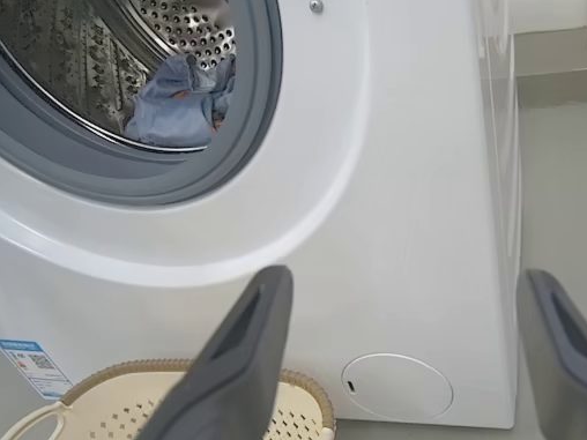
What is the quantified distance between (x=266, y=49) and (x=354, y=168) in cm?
9.6

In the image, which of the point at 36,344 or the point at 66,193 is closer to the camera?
the point at 66,193

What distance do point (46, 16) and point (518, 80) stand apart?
717 mm

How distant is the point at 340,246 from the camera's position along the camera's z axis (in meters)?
0.43

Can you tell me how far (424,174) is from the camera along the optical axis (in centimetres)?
36.8

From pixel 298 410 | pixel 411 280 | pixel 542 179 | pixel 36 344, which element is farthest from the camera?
pixel 542 179

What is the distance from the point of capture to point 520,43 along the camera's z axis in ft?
3.28

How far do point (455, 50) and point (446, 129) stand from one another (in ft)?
0.17

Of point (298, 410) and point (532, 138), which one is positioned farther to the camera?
point (532, 138)

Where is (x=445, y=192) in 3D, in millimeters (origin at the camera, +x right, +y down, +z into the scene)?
(102, -18, 370)

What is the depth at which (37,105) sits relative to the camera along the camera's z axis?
528 millimetres

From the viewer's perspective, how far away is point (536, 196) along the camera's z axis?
0.79m

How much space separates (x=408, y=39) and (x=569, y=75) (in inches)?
28.69

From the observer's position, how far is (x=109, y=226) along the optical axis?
1.726 ft

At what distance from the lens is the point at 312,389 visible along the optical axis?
474 millimetres

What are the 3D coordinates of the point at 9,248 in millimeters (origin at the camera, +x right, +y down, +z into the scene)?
(-252, 25, 557)

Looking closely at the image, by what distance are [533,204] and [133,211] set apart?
0.55 m

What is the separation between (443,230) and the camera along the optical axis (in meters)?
0.39

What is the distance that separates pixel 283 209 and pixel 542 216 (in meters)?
0.47

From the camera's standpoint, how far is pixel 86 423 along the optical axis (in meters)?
0.56

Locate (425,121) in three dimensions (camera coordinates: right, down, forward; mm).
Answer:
(82, -61, 345)

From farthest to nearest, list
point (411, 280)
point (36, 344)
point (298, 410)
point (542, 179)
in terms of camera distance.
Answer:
point (542, 179)
point (36, 344)
point (298, 410)
point (411, 280)

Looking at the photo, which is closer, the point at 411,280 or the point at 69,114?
the point at 411,280
